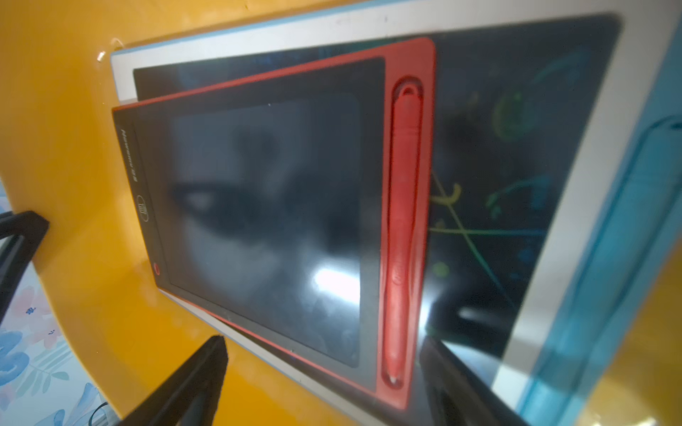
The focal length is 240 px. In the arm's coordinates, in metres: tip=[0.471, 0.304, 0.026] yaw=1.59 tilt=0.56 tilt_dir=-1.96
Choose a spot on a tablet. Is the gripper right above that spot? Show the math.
Tablet: pixel (278, 166)
Where the gripper would land: (346, 325)
Error right in the picture ≈ -0.034 m
Error up in the picture ≈ 0.065 m
Picture right, in the arm's axes = (cos(yaw), sin(yaw)) = (cos(1.59), sin(1.59)) = (-0.019, 1.000)
Picture up, in the arm's axes = (-sin(yaw), cos(yaw)) = (-1.000, -0.019)
Move = error right × picture right + error up × picture up = -0.034 × (-0.019, 1.000) + 0.065 × (-1.000, -0.019) = (-0.064, -0.035) m
New position = tip + move = (0.471, 0.304) + (-0.064, -0.035) = (0.407, 0.269) m
Length of the move = √((-0.064)² + (-0.035)²) = 0.073 m
Lined up (within 0.02 m)? 0.073 ≥ 0.02, so no
